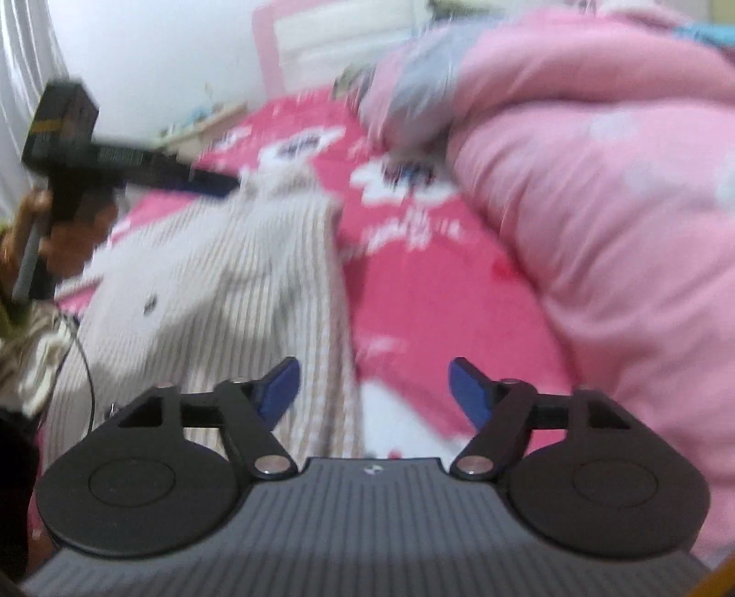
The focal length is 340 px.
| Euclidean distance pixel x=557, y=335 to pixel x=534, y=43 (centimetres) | 30 |
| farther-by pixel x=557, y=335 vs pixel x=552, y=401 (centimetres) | 16 |
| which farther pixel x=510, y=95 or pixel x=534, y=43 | pixel x=510, y=95 |
